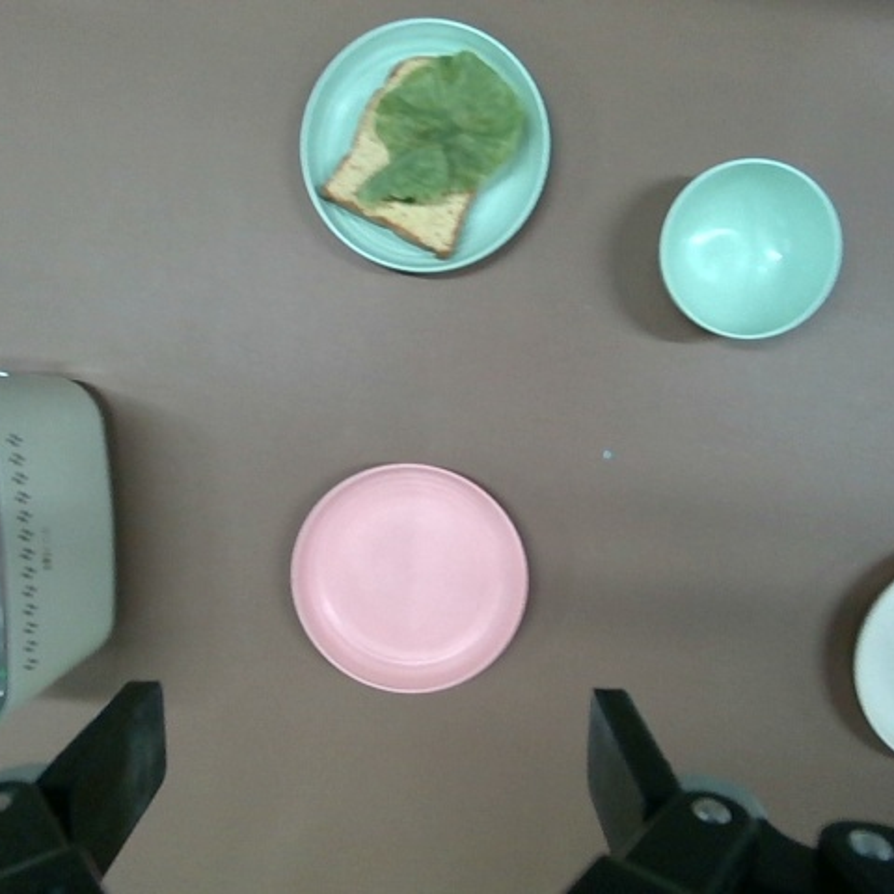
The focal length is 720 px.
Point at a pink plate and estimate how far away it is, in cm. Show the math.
Position in the image: (410, 572)
Endpoints: (293, 578), (526, 578)
Apparent size = 526 - 293 = 233 px
True size ≈ 20.1 cm
Depth = focal length * true size / apparent size = 720 * 20.1 / 233 = 62.1 cm
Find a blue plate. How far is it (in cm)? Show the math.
Position in the image: (356, 73)
Endpoints: (300, 146), (548, 146)
Apparent size = 548 - 300 = 248 px
True size ≈ 20.0 cm
Depth = focal length * true size / apparent size = 720 * 20.0 / 248 = 58.1 cm
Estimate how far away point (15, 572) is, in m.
0.481
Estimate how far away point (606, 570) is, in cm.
62.4
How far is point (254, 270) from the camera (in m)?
0.612
